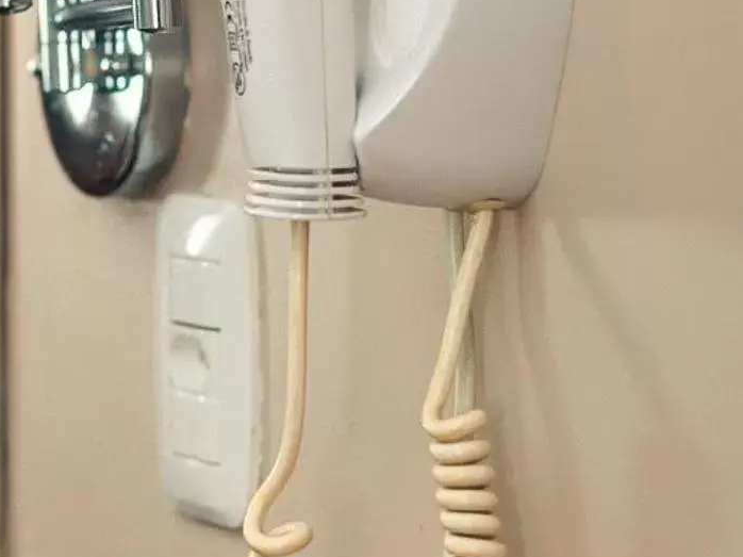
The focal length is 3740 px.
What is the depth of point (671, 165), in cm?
106.7
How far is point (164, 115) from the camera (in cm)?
133.9
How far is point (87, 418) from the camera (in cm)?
142.9
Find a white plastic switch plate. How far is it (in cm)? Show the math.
Position in the image: (205, 357)
Edges: (197, 196), (223, 527)
Span in the image = sqrt((223 - 197)**2 + (527 - 196)**2) = 332 px
Physical span ~ 11.7 cm
Distance = focal length * physical span / span in the image = 3740 * 11.7 / 332 = 131.8 cm
